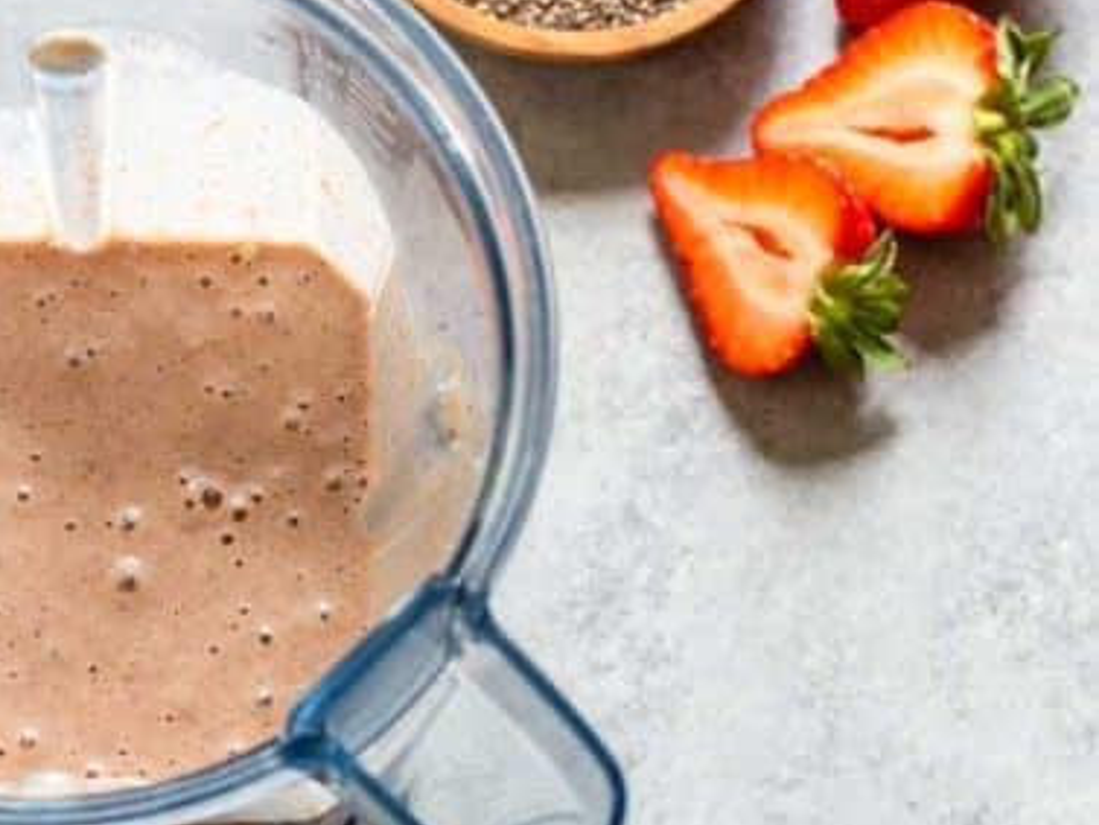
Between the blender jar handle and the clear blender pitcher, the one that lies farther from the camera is the clear blender pitcher.
